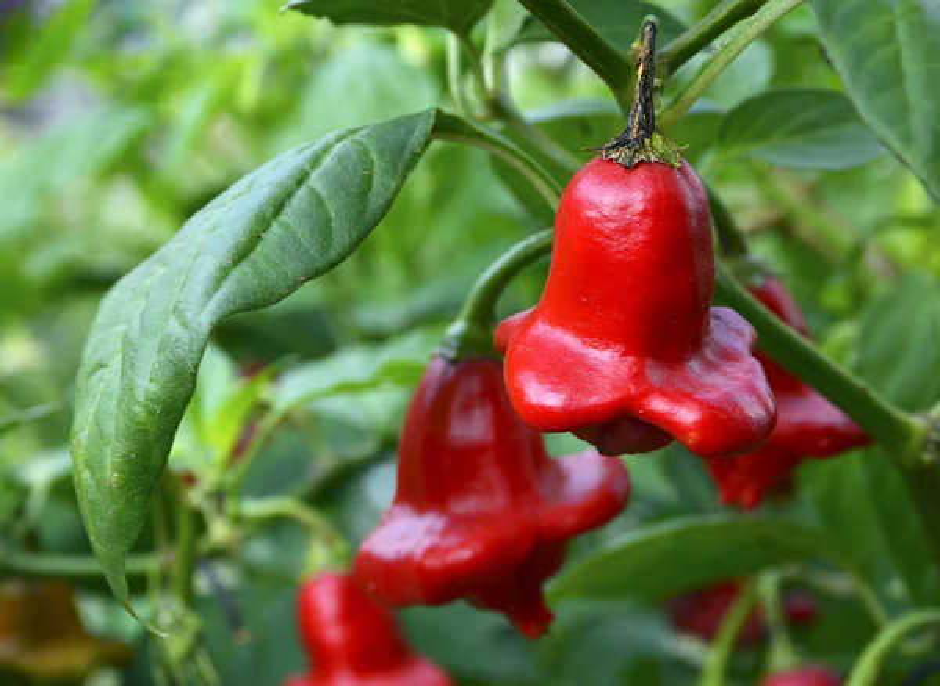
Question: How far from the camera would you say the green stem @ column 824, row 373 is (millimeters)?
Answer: Around 414 millimetres

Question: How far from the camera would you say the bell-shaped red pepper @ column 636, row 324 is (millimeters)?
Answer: Around 366 millimetres

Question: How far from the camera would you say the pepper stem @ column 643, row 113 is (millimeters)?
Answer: Around 360 millimetres

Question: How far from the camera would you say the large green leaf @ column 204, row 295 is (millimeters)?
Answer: Around 356 millimetres

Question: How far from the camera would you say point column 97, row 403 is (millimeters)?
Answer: Around 366 millimetres

